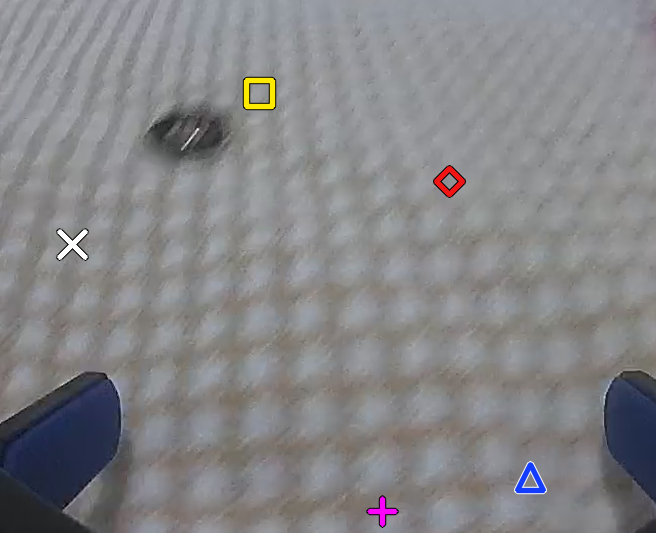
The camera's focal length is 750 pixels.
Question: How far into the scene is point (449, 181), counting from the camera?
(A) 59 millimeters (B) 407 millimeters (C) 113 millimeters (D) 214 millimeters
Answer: (D) 214 millimeters

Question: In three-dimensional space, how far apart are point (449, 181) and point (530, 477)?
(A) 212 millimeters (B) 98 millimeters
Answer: (B) 98 millimeters

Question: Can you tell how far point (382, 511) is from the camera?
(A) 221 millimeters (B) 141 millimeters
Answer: (B) 141 millimeters

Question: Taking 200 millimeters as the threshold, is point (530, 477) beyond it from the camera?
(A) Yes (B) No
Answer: (B) No

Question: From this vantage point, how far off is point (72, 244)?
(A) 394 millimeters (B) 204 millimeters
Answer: (B) 204 millimeters

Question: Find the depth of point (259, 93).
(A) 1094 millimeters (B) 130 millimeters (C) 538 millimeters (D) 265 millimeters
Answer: (D) 265 millimeters

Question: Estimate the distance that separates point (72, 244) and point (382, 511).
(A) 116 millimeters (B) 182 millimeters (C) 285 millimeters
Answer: (A) 116 millimeters

